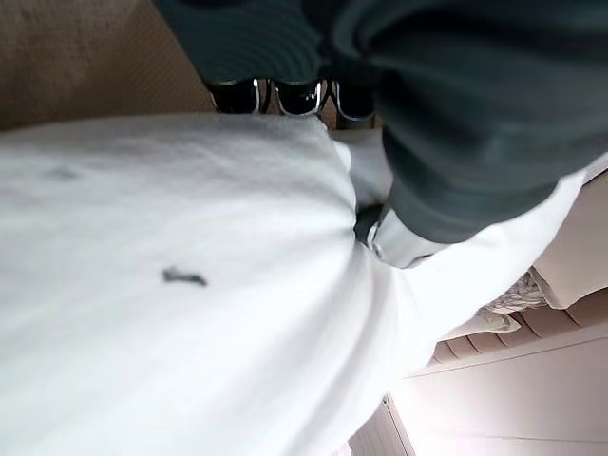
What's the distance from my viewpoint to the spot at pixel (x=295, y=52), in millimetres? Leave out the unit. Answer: 80
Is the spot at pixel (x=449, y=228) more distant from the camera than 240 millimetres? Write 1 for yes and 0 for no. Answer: 0
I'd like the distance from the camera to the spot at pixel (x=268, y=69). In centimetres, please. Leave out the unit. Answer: 9.0
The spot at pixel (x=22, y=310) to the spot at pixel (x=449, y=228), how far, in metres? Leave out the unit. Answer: 0.158
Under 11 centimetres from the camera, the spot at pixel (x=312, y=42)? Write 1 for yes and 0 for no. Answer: 1
